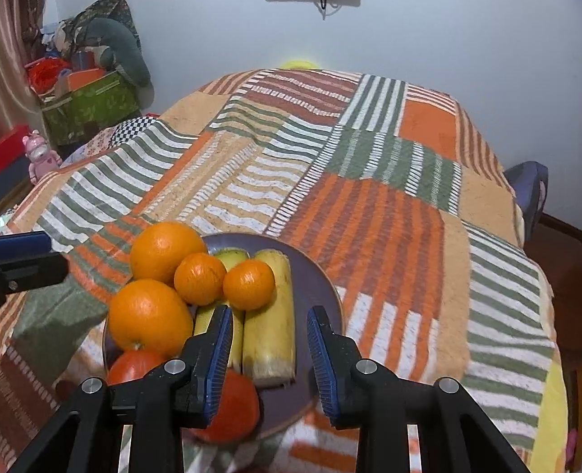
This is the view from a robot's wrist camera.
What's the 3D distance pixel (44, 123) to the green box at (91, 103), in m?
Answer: About 0.404 m.
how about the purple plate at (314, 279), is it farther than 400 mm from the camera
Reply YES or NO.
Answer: NO
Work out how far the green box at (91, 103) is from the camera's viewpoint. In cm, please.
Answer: 103.1 cm from the camera.
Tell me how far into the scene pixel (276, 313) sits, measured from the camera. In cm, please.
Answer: Around 18.2 cm.
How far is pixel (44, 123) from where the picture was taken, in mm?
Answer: 1032 mm, roughly.
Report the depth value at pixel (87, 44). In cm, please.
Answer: Depth: 93.4 cm.
